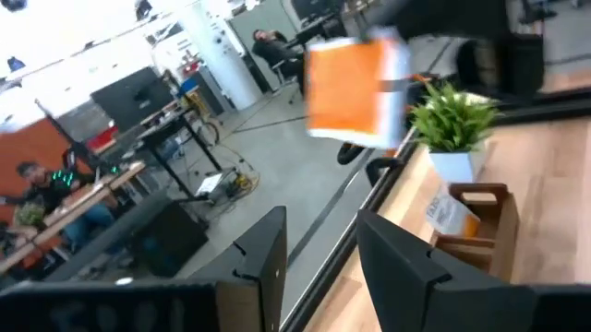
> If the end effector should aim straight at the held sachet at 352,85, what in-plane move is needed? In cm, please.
2.4 right, 4.0 up
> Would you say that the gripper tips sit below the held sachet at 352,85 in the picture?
yes
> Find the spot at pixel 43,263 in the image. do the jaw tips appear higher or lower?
higher
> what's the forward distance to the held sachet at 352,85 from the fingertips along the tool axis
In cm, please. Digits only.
10.3
